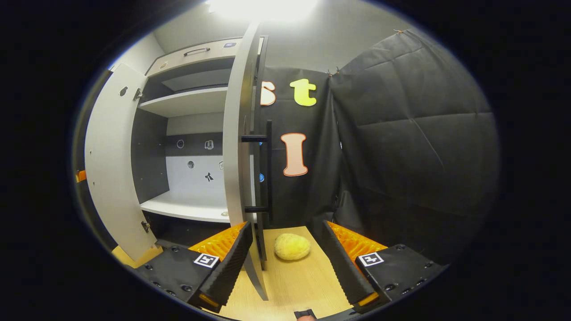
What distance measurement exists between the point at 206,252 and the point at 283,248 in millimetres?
551

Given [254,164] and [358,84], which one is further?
[358,84]

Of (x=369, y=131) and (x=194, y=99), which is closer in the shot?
(x=194, y=99)

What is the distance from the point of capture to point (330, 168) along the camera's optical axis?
0.954 metres

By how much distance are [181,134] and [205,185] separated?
29.6 cm

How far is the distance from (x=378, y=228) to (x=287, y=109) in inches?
39.23

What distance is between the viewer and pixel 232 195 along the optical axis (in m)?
0.120

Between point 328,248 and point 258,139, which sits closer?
point 328,248

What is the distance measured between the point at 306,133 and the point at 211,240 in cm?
93.5

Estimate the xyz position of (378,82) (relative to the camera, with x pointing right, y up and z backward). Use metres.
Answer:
(0.451, 0.456, -0.489)

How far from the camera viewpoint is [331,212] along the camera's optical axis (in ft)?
3.112

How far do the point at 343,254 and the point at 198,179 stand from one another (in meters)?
0.661

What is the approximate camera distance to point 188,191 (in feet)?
1.813

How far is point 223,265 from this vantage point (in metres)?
0.061

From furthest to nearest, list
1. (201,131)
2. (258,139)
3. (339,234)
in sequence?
(201,131) > (258,139) > (339,234)

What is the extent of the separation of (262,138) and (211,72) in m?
0.527

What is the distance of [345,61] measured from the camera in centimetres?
90.9

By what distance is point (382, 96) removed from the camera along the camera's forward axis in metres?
0.491

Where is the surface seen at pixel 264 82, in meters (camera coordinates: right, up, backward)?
(-0.156, 0.662, -0.866)

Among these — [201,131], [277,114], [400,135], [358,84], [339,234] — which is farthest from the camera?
[277,114]

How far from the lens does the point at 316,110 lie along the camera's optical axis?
0.964 metres

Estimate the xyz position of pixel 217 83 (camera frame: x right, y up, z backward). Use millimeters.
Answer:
(-323, 426, -516)

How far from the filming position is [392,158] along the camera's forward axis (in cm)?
49.4
